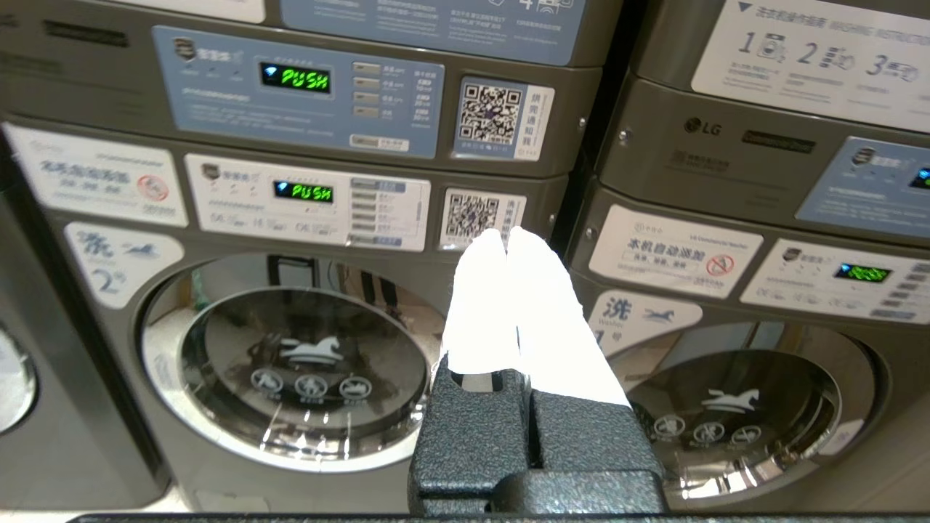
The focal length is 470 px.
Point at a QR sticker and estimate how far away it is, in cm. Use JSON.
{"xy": [492, 102], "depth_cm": 50.8}
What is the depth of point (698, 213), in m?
0.572
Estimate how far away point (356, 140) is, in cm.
52.1
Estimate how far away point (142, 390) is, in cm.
81.5
